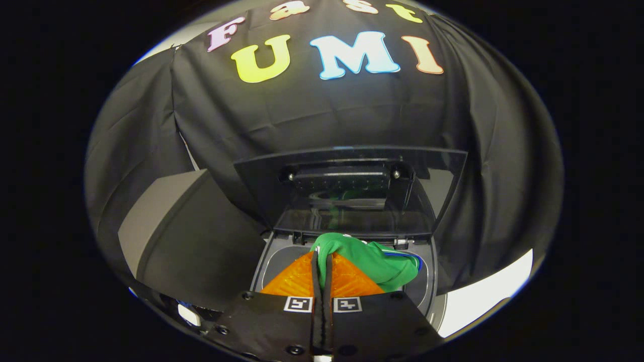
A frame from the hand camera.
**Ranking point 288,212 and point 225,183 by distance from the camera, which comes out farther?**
point 225,183

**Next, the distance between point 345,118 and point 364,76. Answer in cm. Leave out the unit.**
24.9

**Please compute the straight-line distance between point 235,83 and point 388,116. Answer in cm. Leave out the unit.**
77.1

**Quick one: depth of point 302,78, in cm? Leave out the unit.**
56.1

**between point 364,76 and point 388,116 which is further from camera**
point 388,116

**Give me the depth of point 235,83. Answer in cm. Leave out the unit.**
55.2

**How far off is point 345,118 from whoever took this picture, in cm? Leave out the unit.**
65.5

